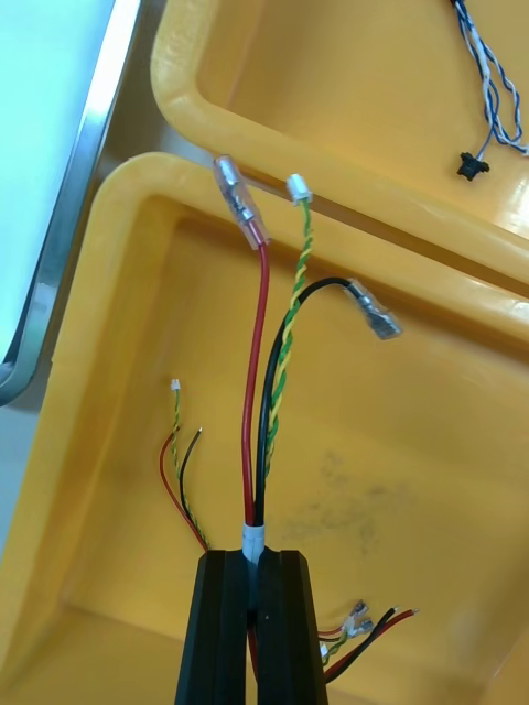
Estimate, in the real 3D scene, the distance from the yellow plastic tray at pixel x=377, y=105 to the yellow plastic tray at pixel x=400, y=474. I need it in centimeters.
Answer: ~20.3 centimetres.
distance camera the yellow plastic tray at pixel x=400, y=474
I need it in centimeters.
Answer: ~26.2 centimetres.
